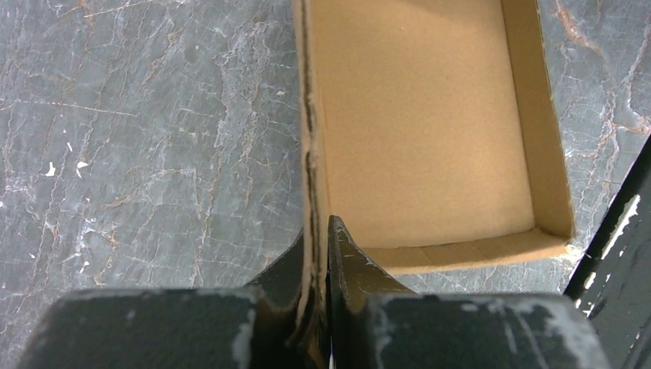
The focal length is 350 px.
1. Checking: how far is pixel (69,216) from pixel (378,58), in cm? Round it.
25
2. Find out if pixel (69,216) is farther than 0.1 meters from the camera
yes
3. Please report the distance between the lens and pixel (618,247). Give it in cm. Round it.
22
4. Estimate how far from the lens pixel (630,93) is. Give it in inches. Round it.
9
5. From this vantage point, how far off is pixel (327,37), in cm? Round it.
25
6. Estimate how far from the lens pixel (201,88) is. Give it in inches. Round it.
10
